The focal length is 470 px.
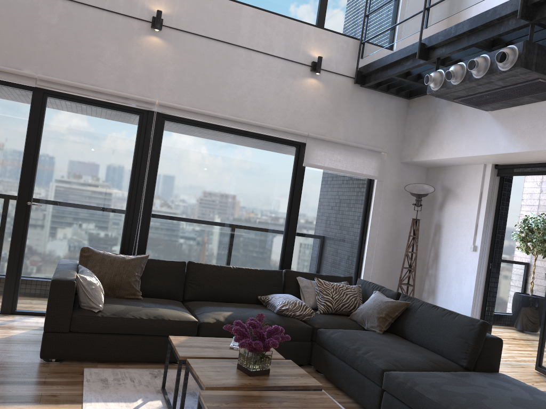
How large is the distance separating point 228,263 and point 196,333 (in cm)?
147

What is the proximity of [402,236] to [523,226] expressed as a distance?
301 cm

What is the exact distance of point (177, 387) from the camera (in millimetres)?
2662

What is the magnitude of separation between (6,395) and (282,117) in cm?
352

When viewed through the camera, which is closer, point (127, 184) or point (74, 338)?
point (74, 338)

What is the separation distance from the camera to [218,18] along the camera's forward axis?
4739 mm

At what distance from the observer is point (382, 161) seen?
5493mm

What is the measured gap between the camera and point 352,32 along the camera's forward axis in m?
5.37

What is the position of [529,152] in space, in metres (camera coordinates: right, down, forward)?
(2.17, -0.50, 3.99)

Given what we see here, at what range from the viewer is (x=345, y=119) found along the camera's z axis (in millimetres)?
5308

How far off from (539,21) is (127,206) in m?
3.72

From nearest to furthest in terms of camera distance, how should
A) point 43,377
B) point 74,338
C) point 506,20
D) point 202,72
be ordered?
1. point 43,377
2. point 74,338
3. point 506,20
4. point 202,72

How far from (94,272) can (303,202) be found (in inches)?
93.6

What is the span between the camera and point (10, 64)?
4099mm

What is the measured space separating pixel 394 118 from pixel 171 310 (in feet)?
11.3

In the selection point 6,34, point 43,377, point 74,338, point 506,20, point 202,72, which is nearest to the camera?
point 43,377

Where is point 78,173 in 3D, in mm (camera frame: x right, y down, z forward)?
(-1819, -354, 4412)

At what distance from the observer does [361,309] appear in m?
4.19

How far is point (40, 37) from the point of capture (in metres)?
4.18

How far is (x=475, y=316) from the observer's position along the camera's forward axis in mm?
4836

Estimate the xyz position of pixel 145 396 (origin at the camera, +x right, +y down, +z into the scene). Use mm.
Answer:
(-778, 1131, 2892)

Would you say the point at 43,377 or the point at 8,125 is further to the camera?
the point at 8,125

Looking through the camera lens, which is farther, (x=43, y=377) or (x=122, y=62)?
(x=122, y=62)
